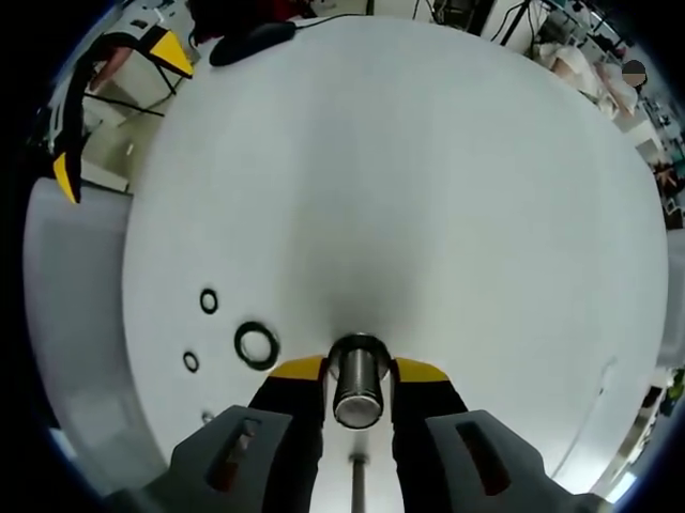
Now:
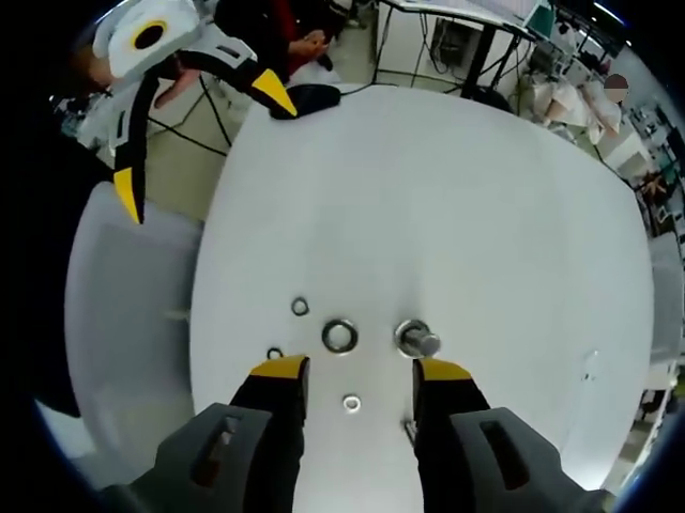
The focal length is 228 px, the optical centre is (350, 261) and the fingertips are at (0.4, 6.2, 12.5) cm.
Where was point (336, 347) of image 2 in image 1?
[251, 358]
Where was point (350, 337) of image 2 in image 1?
[270, 348]
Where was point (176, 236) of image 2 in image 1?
[108, 219]
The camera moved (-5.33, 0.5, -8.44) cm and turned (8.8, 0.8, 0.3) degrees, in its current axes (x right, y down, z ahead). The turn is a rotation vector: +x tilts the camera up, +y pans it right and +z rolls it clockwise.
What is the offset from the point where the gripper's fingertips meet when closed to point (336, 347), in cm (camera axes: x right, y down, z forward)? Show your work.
Same point in image 1: (251, 358)
Lens distortion: too large to triangulate
Depth ~ 20.7 cm
Right of the camera ~ -1.4 cm
Down from the camera ~ 8.3 cm
Offset = (right, down, depth) - fingertips = (-1.4, 8.3, 20.7) - (0.4, 6.2, 12.5) = (-1.8, 2.1, 8.2) cm
Would the fingertips close on that exact spot? no
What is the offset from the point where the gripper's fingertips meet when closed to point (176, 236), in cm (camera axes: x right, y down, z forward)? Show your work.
Same point in image 1: (108, 219)
Lens distortion: too large to triangulate
Depth ~ 22.2 cm
Right of the camera ~ -21.8 cm
Down from the camera ~ -3.1 cm
Offset = (right, down, depth) - fingertips = (-21.8, -3.1, 22.2) - (0.4, 6.2, 12.5) = (-22.2, -9.3, 9.7) cm
Would the fingertips close on that exact spot? no
